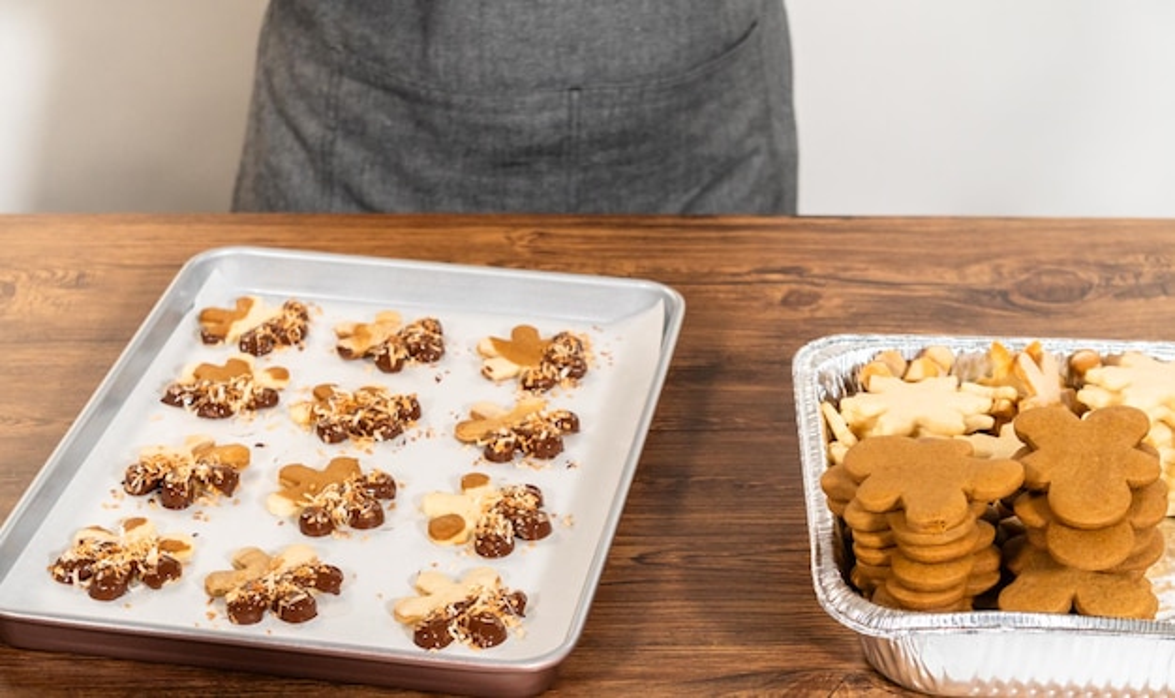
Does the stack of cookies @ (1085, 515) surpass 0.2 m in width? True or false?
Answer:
False
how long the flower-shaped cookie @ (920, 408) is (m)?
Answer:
0.10
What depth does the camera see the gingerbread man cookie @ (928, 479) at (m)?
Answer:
1.30
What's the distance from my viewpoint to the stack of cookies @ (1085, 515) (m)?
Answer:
1.27
